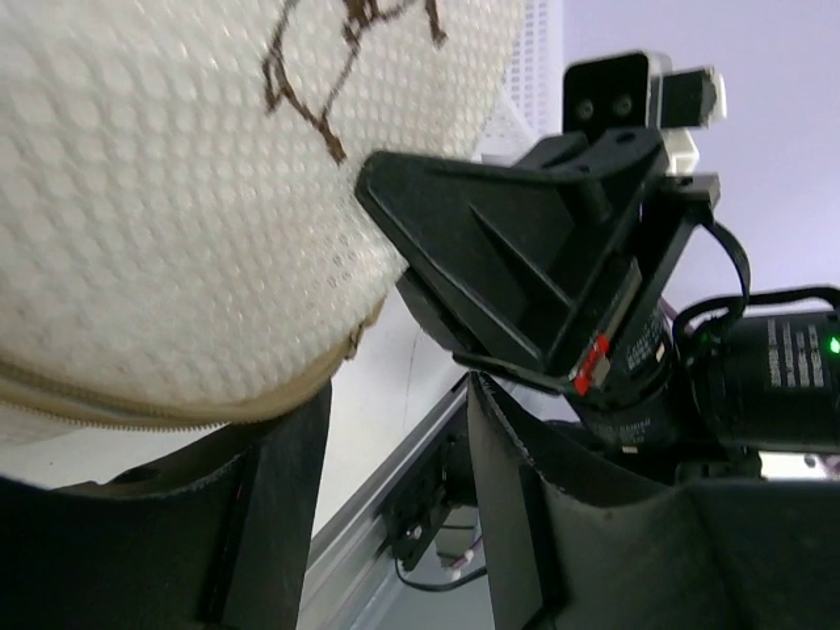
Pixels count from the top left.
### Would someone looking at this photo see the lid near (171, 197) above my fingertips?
yes

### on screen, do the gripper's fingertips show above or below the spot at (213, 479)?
above

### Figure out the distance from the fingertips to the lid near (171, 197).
3.4 in

